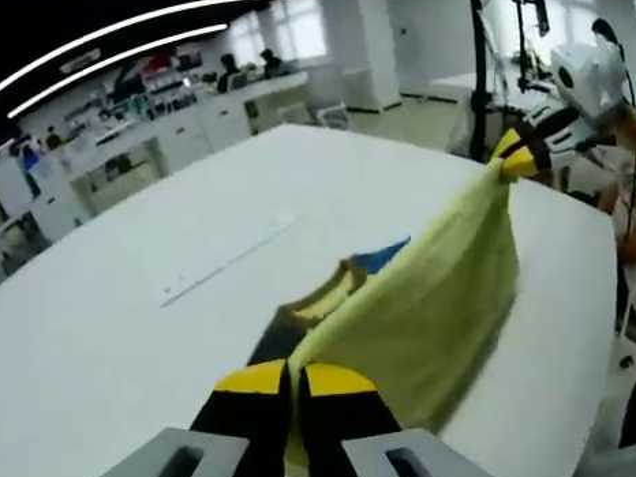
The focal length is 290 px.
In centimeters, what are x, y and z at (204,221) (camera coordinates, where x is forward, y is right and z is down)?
(59.4, -24.6, -3.8)

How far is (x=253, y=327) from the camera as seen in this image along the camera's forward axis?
1.174ft

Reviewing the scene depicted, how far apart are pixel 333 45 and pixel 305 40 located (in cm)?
115.7

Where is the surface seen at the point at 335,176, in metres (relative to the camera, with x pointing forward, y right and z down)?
(0.670, 0.041, -0.145)

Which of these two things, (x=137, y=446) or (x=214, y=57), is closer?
(x=137, y=446)

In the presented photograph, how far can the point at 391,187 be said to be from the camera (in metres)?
0.594

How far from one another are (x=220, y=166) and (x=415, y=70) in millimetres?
4759

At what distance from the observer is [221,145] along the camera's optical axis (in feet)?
7.383

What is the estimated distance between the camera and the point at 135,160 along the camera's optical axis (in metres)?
3.934

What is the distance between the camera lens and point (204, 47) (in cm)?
532.3

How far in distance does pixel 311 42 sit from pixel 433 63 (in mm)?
2300

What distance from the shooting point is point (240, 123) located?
90.72 inches

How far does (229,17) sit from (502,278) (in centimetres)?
746.1

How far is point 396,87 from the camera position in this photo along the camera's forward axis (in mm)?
4182

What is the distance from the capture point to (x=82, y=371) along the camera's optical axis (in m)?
0.298

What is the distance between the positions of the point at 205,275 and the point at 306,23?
5766 millimetres

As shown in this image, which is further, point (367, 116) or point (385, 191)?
point (367, 116)

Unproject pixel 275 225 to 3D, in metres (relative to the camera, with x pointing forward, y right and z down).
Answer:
(0.540, -0.080, -0.024)

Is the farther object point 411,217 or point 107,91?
point 107,91

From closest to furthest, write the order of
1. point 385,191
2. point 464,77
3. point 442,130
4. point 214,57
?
point 385,191 < point 464,77 < point 442,130 < point 214,57

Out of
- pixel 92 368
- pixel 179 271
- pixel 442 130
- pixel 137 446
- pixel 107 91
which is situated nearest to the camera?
pixel 137 446

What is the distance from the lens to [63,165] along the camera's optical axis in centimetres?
145.2

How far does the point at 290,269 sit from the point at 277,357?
0.160m
